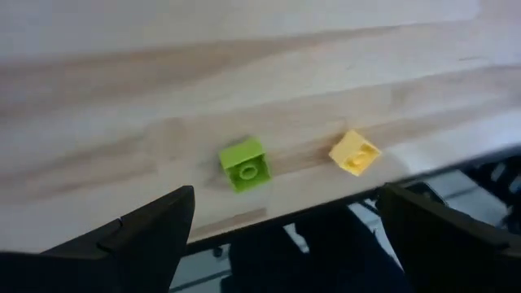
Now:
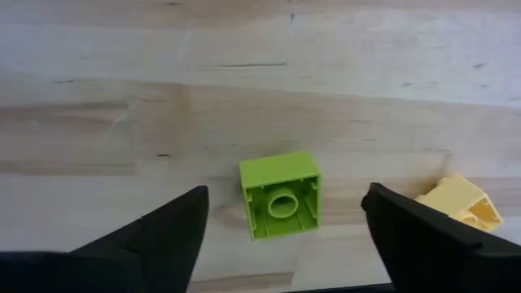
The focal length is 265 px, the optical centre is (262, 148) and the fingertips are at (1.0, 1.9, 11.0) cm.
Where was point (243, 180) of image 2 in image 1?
[223, 164]
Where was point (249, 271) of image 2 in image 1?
[238, 212]
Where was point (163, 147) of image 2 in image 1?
[170, 153]
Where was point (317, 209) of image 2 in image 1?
[267, 171]
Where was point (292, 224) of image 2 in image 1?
[257, 181]
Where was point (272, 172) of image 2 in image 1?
[238, 155]
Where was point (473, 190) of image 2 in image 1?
[359, 139]
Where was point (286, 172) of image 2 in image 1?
[246, 154]
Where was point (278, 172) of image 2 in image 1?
[241, 156]
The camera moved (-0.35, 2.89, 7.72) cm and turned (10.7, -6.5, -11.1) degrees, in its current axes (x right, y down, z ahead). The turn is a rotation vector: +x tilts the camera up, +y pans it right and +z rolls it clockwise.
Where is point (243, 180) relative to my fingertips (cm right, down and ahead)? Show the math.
In image 1: (223, 164)
Lens distortion: small
Corrected for the turn = (223, 164) rotated by (-10.7, 6.5, 11.1) degrees = (245, 209)
Shift in y = 209 - 180 = 29 px
Pixels from centre = 209 - 148 = 61 px
Depth = (focal length * move down - pixels from centre * move ahead) / shift = (265 * 2.89 - 61 * 7.72) / 29 = (765.85 - 470.92) / 29 = 294.93 / 29 = 10.2 cm
Right of the camera = (x - centre x) * depth / focal length = (243 - 262) * 10.2 / 265 = -0.7 cm
Down from the camera = (y - centre y) * depth / focal length = (180 - 148) * 10.2 / 265 = 1.2 cm
From the fingertips = (right, down, depth) - fingertips = (-0.7, 1.2, 10.2) - (1.0, 1.9, 11.0) = (-1.7, -0.7, -0.8) cm
Between the fingers? yes
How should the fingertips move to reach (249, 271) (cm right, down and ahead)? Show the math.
In image 1: (238, 212)
Lens distortion: small
Corrected for the turn = (238, 212) rotated by (-10.7, 6.5, 11.1) degrees = (250, 263)
Shift in y = 263 - 271 = -8 px, too small to triangulate
Depth by eye ~ 16.6 cm
Right of the camera = (x - centre x) * depth / focal length = (249 - 262) * 16.6 / 265 = -0.8 cm
Down from the camera = (y - centre y) * depth / focal length = (271 - 148) * 16.6 / 265 = 7.7 cm
From the fingertips = (right, down, depth) - fingertips = (-0.8, 7.7, 16.6) - (1.0, 1.9, 11.0) = (-1.8, 5.8, 5.6) cm
Between the fingers? no
